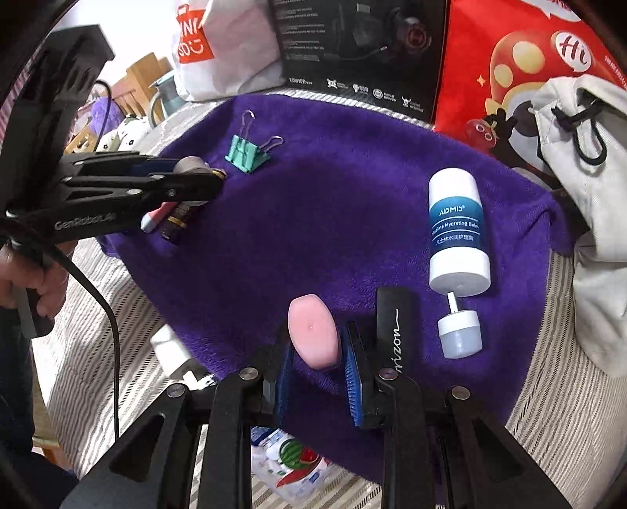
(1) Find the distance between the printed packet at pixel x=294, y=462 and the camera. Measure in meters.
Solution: In camera coordinates, the printed packet at pixel x=294, y=462 has a depth of 0.084 m.
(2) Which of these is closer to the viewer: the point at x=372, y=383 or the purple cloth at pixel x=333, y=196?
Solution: Of the two, the point at x=372, y=383 and the purple cloth at pixel x=333, y=196, the one nearest the camera is the point at x=372, y=383.
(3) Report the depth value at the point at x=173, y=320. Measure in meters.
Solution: Along the camera's viewing axis, the point at x=173, y=320 is 0.113 m out.
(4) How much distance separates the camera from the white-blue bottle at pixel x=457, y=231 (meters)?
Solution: The white-blue bottle at pixel x=457, y=231 is at a depth of 0.111 m.
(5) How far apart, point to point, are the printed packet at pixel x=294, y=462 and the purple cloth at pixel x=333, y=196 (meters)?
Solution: Taking depth into account, the printed packet at pixel x=294, y=462 and the purple cloth at pixel x=333, y=196 are 0.169 m apart.
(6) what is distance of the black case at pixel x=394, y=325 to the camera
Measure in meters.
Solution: From the lens, the black case at pixel x=394, y=325 is about 0.118 m away.
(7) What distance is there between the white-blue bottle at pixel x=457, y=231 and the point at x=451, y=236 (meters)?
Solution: The 3D distance between the white-blue bottle at pixel x=457, y=231 and the point at x=451, y=236 comes to 0.004 m.
